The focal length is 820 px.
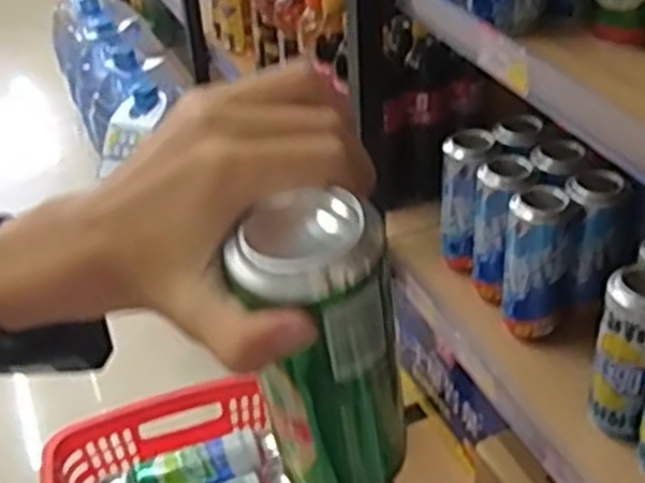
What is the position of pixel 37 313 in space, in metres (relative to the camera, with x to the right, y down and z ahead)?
(-0.128, 0.032, 0.377)

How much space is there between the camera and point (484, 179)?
2.728ft

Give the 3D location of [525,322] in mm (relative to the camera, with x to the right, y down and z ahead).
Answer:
(212, 84, 847)

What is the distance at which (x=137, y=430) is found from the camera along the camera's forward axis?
3.545 feet

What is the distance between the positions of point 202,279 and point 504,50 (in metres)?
0.386

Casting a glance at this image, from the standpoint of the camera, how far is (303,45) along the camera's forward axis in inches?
44.24

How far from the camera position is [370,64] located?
34.82 inches

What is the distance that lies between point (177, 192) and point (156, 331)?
1.149m

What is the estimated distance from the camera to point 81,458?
105.8 cm

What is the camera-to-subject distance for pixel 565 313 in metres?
0.853

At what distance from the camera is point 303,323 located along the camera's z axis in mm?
309

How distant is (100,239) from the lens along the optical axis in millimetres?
361

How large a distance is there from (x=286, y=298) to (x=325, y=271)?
19mm

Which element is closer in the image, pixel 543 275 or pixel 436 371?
pixel 543 275

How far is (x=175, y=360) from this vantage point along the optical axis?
1.453 metres

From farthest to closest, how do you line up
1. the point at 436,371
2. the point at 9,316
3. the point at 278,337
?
the point at 436,371
the point at 9,316
the point at 278,337

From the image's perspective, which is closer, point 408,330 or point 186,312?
point 186,312

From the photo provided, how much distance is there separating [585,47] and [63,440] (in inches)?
30.31

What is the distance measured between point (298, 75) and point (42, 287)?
0.146 metres

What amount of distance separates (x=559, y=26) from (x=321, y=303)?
0.452m

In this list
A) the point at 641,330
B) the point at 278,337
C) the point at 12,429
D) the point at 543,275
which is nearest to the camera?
the point at 278,337

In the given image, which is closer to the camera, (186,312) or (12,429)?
(186,312)

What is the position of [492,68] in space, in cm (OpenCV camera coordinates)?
(13.7, -14.0, 65.4)
